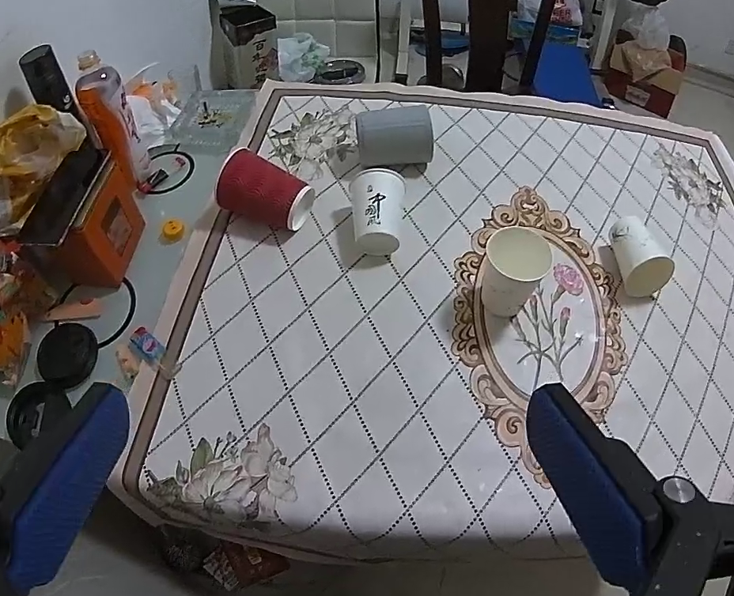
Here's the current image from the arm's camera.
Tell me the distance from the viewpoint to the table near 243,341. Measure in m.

I'd say 0.536 meters.

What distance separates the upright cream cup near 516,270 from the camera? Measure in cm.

48.7 centimeters, roughly.

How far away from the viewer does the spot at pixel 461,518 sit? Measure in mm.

The spot at pixel 461,518 sits about 429 millimeters away.

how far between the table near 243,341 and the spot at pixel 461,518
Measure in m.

Around 0.302 meters.

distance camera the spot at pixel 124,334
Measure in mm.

541 millimeters, roughly.

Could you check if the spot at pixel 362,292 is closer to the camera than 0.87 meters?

yes

